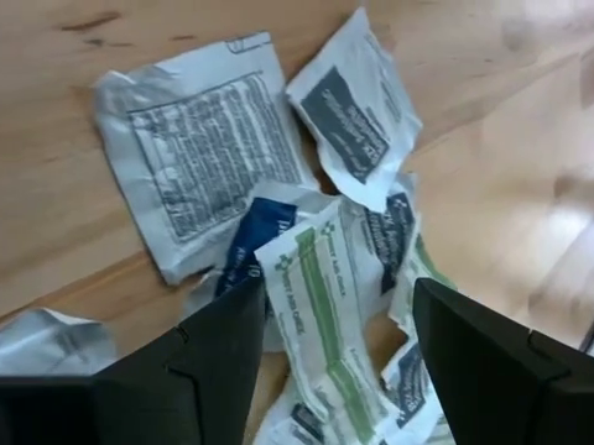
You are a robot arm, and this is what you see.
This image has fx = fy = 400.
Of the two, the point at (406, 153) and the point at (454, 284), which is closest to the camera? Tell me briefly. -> The point at (406, 153).
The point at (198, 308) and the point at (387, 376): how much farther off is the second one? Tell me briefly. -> 4.8 cm, approximately.
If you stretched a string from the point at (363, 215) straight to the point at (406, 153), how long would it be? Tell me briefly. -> approx 3.3 cm
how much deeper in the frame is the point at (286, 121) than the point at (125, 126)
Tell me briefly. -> Just about 2.7 cm.
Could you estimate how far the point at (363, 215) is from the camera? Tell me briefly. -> Approximately 13.7 cm.
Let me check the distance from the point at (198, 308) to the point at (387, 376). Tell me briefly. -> Looks like 8.4 cm.
